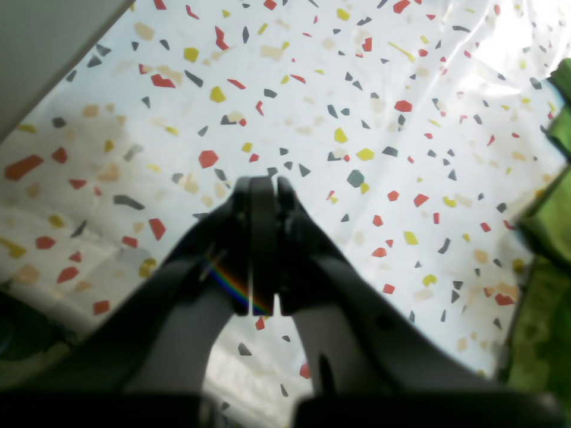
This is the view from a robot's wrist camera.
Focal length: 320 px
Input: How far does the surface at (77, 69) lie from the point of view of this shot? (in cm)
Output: 20.2 cm
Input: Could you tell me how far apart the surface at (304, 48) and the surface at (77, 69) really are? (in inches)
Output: 6.8 in
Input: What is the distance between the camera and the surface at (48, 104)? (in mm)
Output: 192 mm
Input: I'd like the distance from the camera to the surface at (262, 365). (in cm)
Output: 20.5 cm
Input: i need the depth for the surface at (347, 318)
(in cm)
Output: 6.6 cm
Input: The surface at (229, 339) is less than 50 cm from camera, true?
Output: yes
